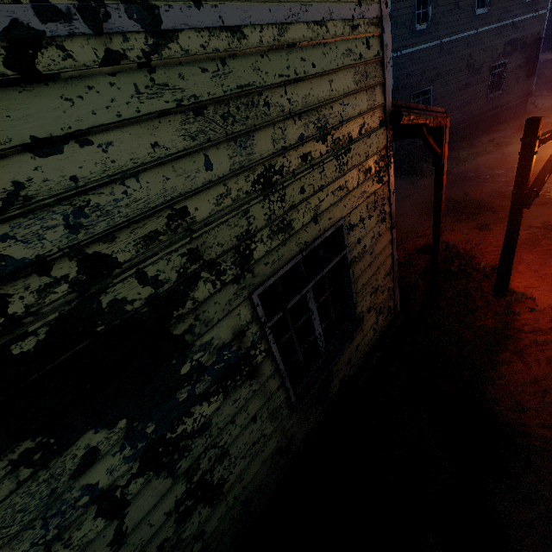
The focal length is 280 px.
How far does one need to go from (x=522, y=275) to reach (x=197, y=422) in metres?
7.43

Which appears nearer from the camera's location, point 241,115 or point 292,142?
point 241,115

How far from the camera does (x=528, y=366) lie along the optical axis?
450cm

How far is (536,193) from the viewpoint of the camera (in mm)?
4582

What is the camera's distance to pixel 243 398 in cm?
234

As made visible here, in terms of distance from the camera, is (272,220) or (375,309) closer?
(272,220)

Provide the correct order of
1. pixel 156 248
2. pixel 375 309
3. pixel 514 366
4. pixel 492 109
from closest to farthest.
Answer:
pixel 156 248 → pixel 375 309 → pixel 514 366 → pixel 492 109

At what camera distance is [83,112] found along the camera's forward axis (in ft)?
4.00

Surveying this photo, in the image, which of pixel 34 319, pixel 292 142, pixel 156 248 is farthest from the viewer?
pixel 292 142

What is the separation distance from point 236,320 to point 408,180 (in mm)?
13562

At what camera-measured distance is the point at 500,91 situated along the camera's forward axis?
1578 centimetres

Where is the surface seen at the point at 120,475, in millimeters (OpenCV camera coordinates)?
(-936, 1201, 1660)

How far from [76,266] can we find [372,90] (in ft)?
10.4

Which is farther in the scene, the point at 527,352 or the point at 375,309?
the point at 527,352

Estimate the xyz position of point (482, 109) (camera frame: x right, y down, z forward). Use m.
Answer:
(11.79, -9.53, 15.76)

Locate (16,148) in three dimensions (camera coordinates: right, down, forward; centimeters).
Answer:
(-102, -50, 109)

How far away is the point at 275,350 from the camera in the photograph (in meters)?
2.47

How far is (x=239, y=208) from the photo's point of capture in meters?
1.93

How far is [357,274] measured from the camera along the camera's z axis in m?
3.45

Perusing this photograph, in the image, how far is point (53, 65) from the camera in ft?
3.68

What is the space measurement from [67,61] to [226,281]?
134 centimetres

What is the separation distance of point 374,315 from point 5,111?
4.15 metres

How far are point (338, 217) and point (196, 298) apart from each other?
176 centimetres
